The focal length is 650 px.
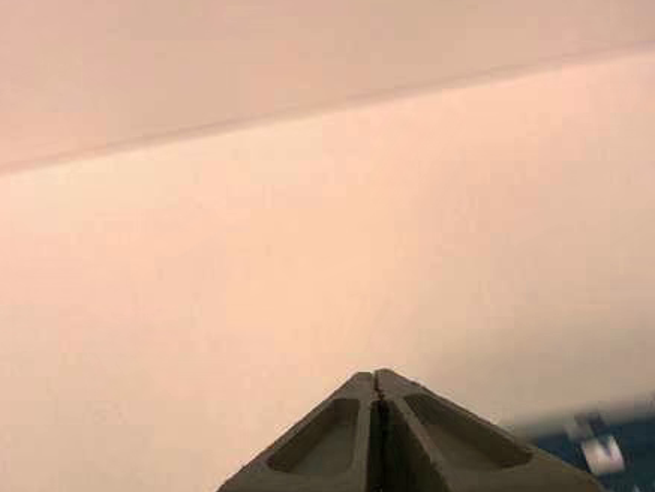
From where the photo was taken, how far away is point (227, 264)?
0.584 m

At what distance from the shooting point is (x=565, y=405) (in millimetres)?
488

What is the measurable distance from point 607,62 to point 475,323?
1.194ft

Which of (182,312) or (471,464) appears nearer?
(471,464)

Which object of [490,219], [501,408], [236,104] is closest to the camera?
[501,408]

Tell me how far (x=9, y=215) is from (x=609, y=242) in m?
0.563

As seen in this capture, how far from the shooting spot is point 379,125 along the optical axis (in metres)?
0.675

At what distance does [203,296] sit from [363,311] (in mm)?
140

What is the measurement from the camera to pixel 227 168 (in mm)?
653

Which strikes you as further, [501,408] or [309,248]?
[309,248]

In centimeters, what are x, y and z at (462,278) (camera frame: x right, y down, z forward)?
(11.7, 2.8, 56.1)

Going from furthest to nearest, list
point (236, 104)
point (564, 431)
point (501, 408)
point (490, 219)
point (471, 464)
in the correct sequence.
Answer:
point (236, 104)
point (490, 219)
point (501, 408)
point (564, 431)
point (471, 464)

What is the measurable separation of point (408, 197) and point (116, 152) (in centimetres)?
30.4

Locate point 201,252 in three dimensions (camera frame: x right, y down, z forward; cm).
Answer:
(-11.4, 0.7, 59.4)

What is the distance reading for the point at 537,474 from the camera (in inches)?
3.27

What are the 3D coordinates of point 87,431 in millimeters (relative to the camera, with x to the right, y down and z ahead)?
(-187, 145, 500)

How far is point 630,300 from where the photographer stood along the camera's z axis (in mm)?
538

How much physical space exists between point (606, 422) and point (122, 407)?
1.169ft

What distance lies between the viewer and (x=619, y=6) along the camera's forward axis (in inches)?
26.87

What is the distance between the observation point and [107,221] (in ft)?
2.044

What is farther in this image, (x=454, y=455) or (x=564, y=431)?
(x=564, y=431)

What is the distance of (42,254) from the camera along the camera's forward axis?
0.604 m

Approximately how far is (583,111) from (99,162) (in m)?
0.496
